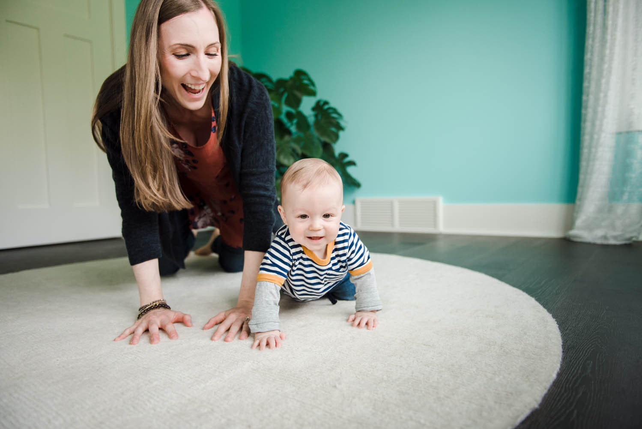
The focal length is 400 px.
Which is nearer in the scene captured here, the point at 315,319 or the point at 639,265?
the point at 315,319

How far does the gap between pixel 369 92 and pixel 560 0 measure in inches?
52.3

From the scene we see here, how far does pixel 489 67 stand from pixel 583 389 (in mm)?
2385

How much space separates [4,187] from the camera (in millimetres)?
2412

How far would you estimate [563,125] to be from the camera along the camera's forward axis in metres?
2.37

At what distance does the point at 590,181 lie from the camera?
7.18ft

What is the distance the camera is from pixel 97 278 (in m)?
1.58

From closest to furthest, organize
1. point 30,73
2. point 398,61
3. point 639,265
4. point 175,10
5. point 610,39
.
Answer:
point 175,10
point 639,265
point 610,39
point 30,73
point 398,61

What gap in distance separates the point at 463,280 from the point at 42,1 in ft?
9.73

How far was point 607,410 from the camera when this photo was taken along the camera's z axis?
0.58 m

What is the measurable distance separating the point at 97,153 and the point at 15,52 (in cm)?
74

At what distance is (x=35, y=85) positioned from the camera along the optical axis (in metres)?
2.52

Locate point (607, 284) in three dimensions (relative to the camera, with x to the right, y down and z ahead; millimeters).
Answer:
(923, 227, 1290)

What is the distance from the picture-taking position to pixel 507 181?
2.58 metres

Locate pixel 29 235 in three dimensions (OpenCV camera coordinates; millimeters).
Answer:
(-1847, 130, 2531)

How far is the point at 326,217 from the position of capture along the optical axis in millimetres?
871

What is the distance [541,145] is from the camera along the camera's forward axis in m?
2.44

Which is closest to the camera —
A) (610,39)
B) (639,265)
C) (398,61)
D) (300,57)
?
(639,265)

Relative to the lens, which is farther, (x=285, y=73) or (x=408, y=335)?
(x=285, y=73)

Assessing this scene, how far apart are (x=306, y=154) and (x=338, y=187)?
7.18 ft

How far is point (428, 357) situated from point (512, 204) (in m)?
2.10

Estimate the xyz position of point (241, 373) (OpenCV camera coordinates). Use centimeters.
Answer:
(-14, 28, 71)

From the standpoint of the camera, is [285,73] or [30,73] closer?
[30,73]
